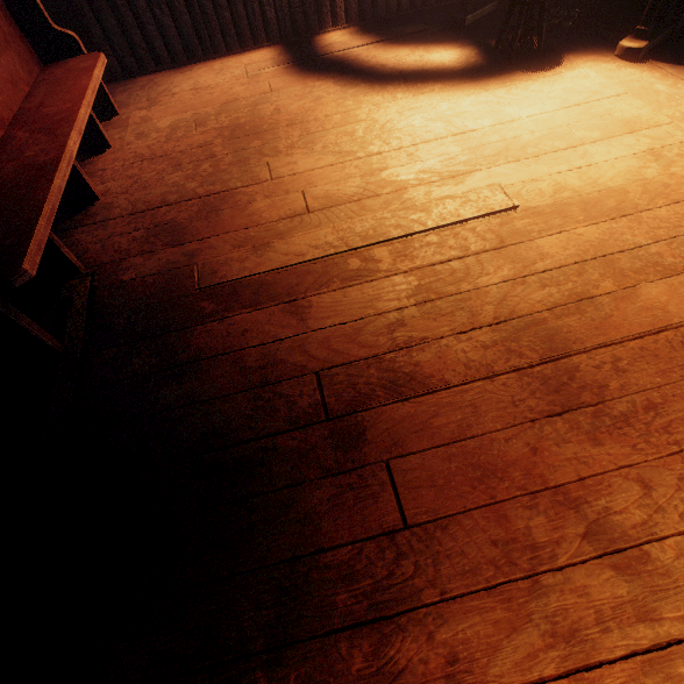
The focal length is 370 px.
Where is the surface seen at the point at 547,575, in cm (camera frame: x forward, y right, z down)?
(125, 69, 78)

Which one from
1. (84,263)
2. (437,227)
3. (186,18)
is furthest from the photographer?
(186,18)

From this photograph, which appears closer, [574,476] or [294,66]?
[574,476]

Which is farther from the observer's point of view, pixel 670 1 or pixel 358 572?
pixel 670 1

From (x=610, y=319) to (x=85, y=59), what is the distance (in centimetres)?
437

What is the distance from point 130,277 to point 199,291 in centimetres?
52

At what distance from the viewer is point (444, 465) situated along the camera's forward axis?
149 cm

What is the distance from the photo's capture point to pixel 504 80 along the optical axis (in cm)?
322

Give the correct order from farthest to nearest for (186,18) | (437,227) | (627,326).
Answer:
1. (186,18)
2. (437,227)
3. (627,326)

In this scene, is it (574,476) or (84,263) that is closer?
(574,476)

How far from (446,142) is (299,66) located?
83.6 inches

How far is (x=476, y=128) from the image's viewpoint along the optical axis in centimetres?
285

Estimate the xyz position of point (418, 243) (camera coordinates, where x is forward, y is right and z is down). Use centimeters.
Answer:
(221, 45, -58)

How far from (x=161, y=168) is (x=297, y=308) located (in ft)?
6.61

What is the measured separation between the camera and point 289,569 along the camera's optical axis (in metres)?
1.34

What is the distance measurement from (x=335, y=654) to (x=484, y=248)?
199 cm

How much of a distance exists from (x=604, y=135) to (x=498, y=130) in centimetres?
69

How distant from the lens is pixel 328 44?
4093 mm

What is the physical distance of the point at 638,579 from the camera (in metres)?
1.22

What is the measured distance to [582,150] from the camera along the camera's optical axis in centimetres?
255

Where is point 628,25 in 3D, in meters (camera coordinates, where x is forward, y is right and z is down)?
(3.45, 2.60, -2.88)

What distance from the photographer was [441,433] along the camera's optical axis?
1563mm

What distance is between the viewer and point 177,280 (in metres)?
2.26
